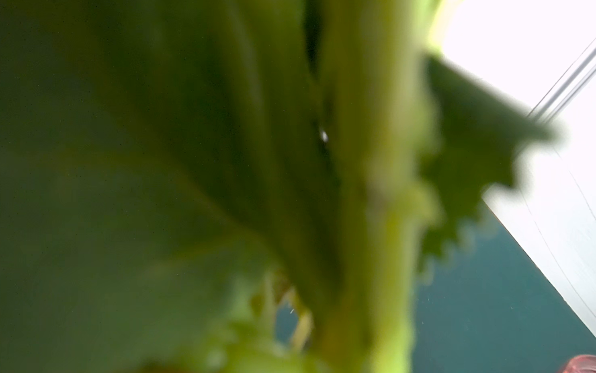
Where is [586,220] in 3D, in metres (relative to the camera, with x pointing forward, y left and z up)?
(0.440, -0.512, -0.057)

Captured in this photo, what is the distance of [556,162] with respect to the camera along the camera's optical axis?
0.473 m

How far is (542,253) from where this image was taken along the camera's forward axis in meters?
0.506

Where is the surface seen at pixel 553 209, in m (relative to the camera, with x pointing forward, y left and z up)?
(0.484, -0.494, -0.041)

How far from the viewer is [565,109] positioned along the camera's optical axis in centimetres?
45.5

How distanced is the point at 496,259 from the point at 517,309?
8.2 cm

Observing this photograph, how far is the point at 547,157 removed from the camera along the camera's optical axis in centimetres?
48.6

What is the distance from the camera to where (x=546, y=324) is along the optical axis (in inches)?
15.75

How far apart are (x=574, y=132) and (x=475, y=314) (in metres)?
0.360

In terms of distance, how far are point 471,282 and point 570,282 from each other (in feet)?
0.754

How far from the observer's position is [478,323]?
1.252ft

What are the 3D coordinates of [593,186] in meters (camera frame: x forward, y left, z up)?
(0.427, -0.513, 0.000)

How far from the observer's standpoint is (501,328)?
0.383m

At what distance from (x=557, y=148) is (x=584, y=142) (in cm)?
4.0

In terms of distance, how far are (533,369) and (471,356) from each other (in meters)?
0.094

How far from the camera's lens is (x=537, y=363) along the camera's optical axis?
361 millimetres

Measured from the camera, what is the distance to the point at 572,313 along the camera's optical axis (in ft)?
1.386
